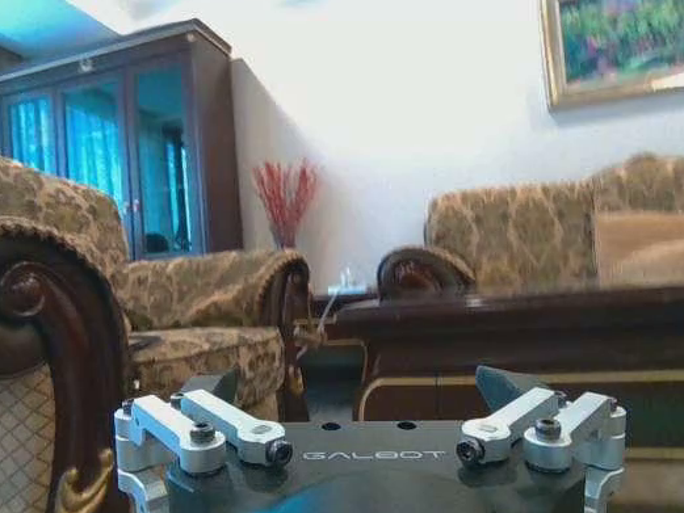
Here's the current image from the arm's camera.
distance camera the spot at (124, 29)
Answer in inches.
132.5 inches
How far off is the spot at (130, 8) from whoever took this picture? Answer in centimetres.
340.6 centimetres
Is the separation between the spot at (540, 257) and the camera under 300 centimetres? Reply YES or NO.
YES
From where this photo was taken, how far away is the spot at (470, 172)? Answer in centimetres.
278.1 centimetres
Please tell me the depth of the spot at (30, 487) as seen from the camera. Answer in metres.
0.713 metres
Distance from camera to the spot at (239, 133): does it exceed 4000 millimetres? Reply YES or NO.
NO
